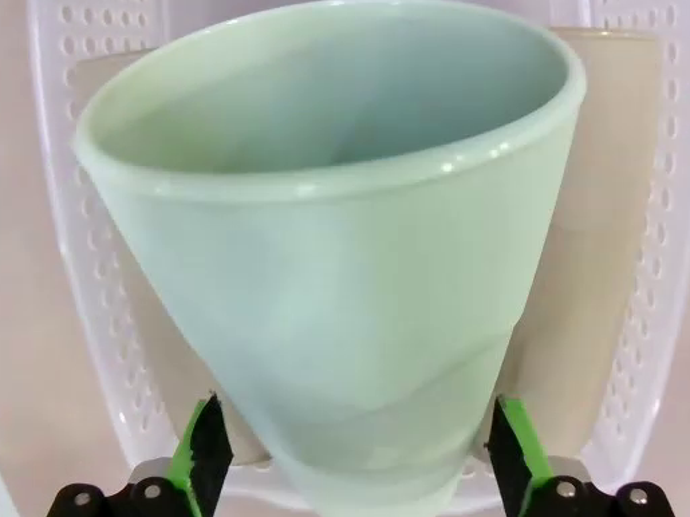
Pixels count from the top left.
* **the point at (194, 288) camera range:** 0.071 meters
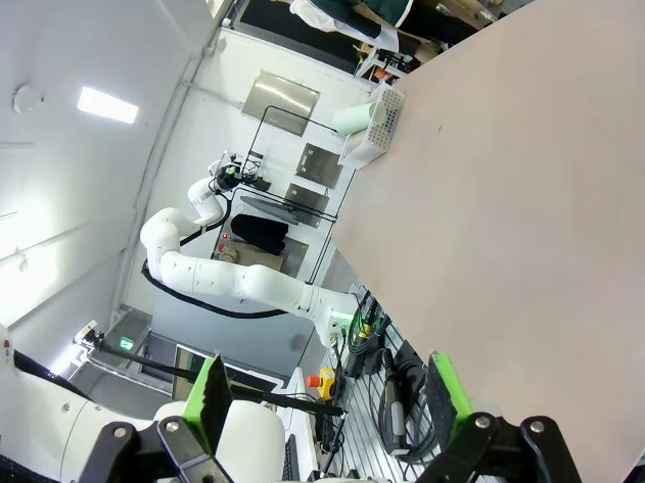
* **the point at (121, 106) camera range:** 2.466 meters
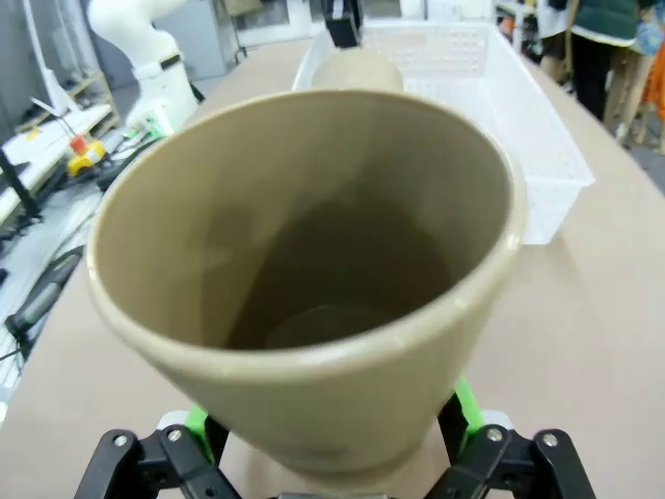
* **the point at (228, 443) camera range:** 0.183 meters
